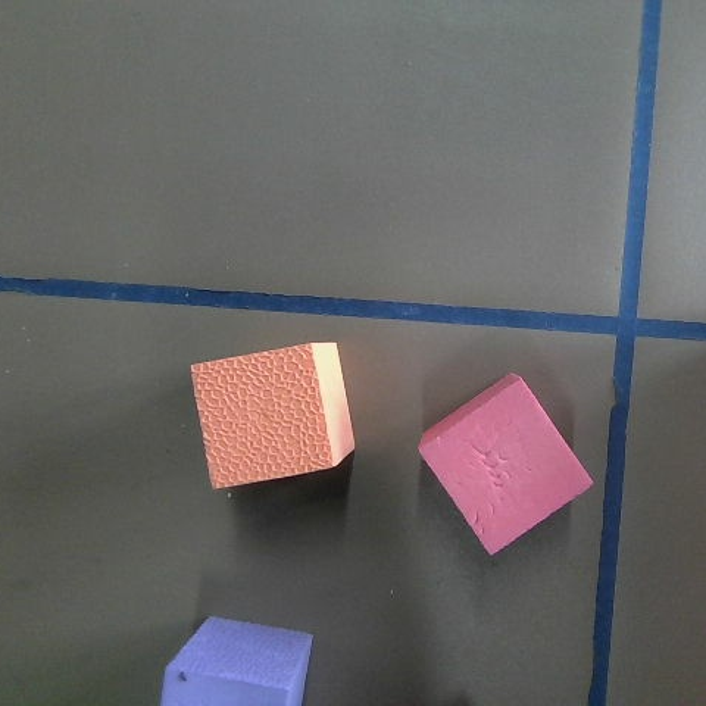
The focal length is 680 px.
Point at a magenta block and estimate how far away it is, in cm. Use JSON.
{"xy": [497, 455], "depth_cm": 32.1}
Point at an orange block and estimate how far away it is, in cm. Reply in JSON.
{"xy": [275, 418], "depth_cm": 32.0}
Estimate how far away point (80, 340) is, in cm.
38.2
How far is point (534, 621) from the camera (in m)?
0.380
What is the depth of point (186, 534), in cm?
38.3
